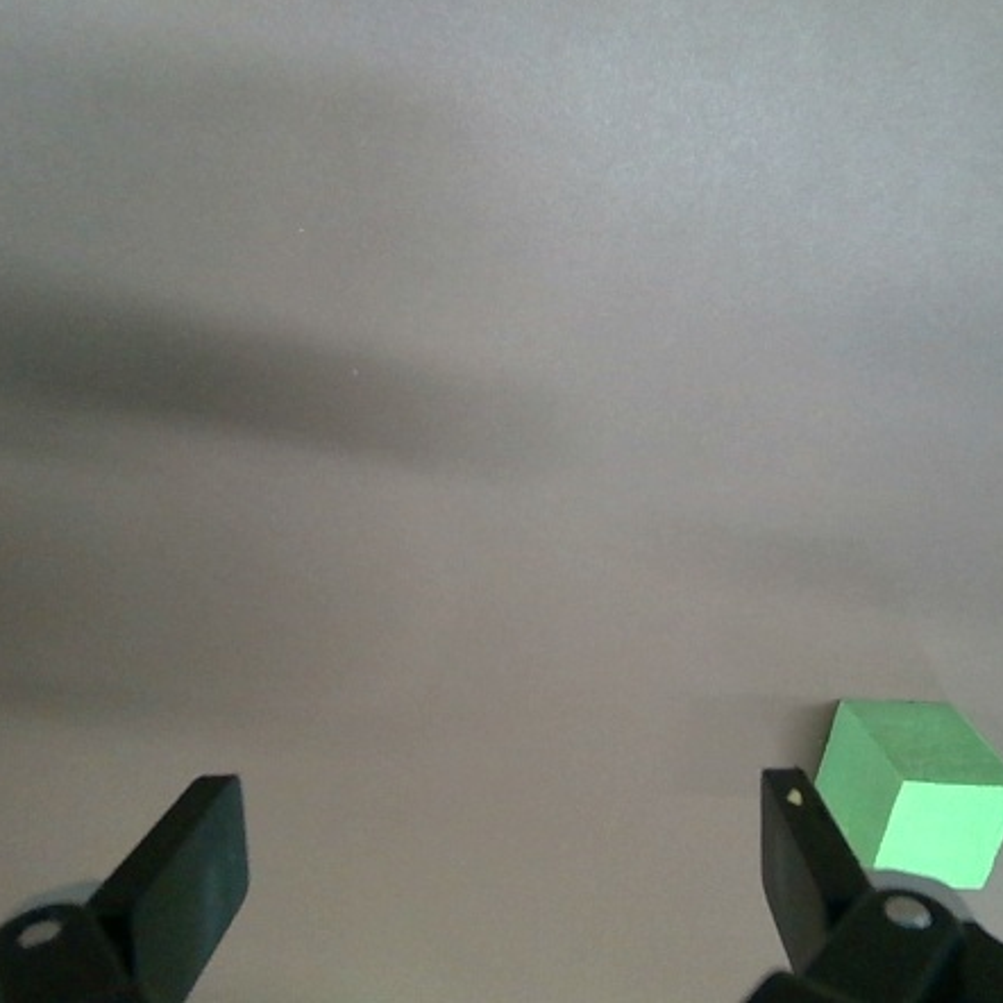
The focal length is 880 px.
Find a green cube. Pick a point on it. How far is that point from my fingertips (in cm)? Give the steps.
Where the fingertips would meet: pixel (505, 781), depth ≈ 16.4 cm
Green cube: pixel (917, 793), depth ≈ 37.2 cm
Forward = object depth − fingertip depth = 37.2 − 16.4 = 20.8 cm
Right of the fingertips ≈ 16.2 cm
Down from the fingertips ≈ 8.1 cm
Total distance = √(forward² + right² + down²) = √(20.8² + 16.2² + 8.1²) = 27.6 cm
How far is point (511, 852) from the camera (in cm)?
42.9
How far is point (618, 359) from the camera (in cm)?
34.5
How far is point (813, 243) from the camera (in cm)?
33.7
